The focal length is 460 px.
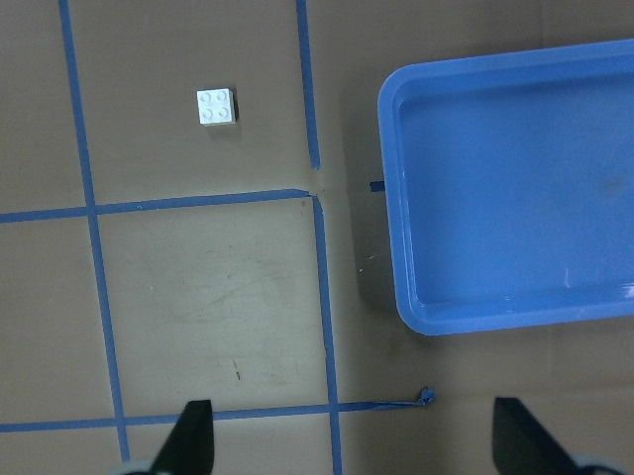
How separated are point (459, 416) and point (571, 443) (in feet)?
0.425

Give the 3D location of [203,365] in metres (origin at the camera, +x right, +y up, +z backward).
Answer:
(-0.131, -0.143, -0.508)

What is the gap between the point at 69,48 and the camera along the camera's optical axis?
18.54 inches

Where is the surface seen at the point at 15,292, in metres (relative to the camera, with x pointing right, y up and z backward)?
(-0.337, -0.061, -0.503)

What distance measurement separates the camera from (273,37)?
0.465 m

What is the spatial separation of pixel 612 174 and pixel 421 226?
20.1 centimetres

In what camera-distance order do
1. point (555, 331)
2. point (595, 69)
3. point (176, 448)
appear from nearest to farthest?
point (176, 448)
point (595, 69)
point (555, 331)

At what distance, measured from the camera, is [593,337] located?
492 mm

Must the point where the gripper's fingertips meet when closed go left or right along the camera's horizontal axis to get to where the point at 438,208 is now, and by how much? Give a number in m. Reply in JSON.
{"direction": "right", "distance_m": 0.110}

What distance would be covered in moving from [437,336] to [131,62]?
1.420ft

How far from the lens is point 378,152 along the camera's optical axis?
47.5 cm

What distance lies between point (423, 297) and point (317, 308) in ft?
0.375

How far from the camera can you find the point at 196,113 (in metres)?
0.476

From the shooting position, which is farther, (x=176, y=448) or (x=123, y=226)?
(x=123, y=226)

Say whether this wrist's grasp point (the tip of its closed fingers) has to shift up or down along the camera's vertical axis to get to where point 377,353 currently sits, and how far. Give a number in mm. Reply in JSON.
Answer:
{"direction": "down", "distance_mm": 70}

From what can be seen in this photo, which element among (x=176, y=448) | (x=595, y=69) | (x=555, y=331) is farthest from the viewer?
(x=555, y=331)

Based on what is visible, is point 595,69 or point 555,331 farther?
point 555,331

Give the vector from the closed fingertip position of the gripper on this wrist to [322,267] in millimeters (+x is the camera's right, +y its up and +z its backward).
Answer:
(-11, 25, -331)

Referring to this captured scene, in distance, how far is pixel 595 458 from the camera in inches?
20.02

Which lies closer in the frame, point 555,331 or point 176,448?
point 176,448

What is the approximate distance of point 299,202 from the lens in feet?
1.587

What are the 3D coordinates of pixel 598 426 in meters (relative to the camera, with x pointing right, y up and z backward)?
(0.307, -0.210, -0.505)

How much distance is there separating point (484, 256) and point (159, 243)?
34.6cm

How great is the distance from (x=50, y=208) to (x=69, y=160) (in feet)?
0.185

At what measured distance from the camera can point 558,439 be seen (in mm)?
508

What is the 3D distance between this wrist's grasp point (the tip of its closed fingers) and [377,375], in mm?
360

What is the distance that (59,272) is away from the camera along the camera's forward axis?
0.499 meters
